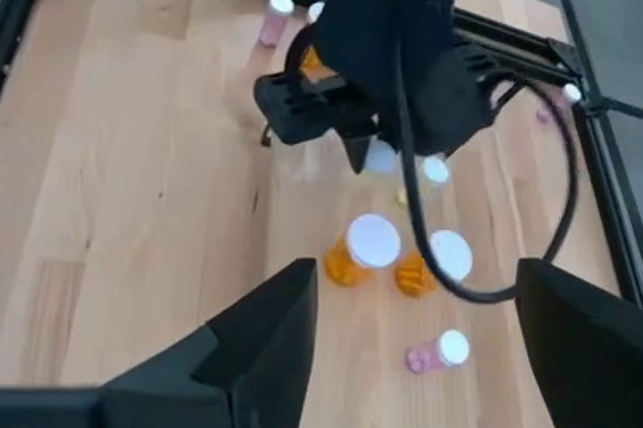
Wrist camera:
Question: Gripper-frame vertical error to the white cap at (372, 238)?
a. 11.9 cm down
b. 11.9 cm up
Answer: a

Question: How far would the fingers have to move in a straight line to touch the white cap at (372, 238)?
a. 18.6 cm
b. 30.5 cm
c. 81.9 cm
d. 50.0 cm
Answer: b

